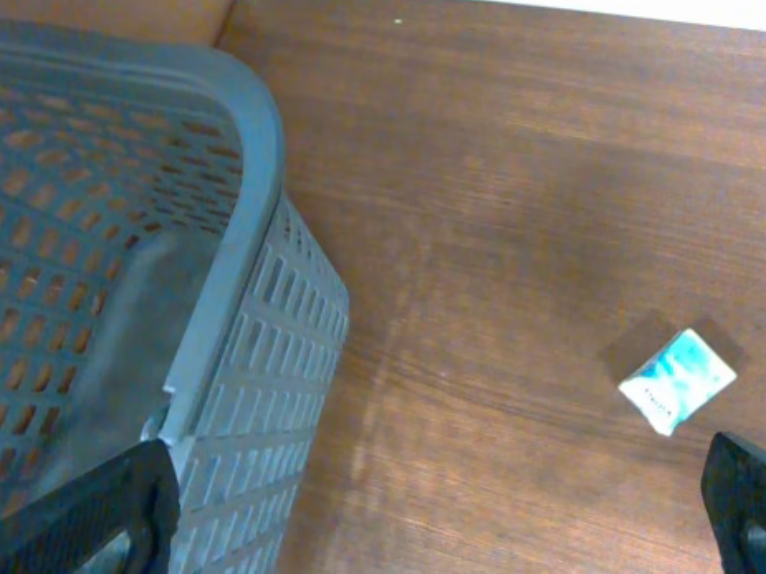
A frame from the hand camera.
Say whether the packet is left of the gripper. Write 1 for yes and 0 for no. 0
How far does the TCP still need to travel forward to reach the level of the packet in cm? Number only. 27.4
